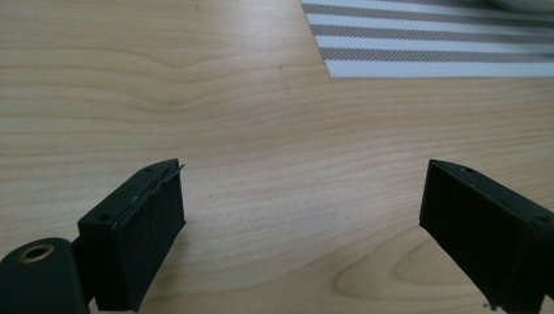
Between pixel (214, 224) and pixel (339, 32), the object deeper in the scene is pixel (339, 32).
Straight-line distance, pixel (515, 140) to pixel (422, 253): 11 cm.
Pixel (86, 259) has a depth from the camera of 6 cm.
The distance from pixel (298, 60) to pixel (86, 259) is 14 cm.
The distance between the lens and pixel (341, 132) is 15 cm.
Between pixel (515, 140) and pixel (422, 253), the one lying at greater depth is pixel (515, 140).
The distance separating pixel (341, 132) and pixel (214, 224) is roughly 8 cm.
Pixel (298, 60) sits 17 cm from the camera.
